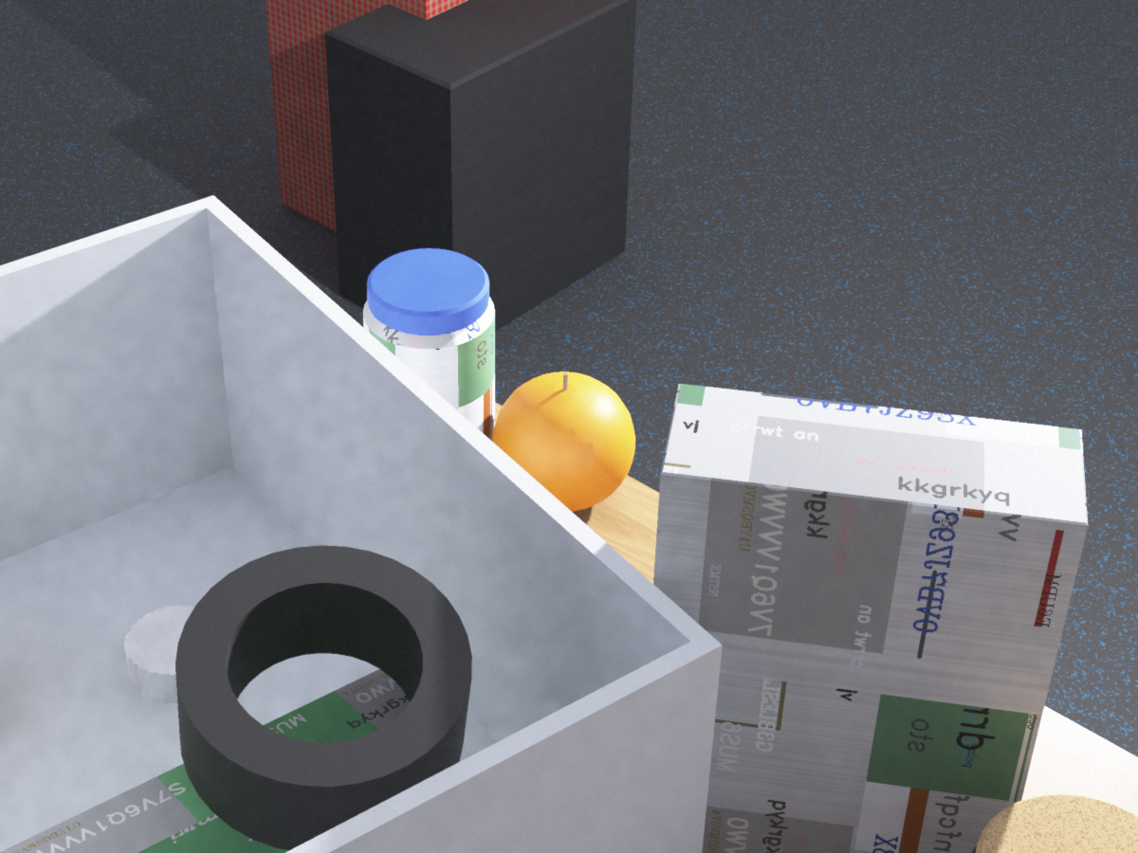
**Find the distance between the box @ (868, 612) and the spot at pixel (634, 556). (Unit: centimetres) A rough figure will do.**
29

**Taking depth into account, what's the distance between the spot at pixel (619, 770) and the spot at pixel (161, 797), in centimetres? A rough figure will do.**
18

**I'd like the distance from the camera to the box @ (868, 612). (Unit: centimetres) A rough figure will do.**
77

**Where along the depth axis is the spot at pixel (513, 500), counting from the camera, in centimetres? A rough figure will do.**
83

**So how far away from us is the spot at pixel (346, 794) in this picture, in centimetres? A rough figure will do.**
74

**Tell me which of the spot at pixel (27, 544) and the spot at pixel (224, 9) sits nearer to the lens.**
spot at pixel (27, 544)

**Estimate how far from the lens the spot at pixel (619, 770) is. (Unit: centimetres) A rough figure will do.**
75

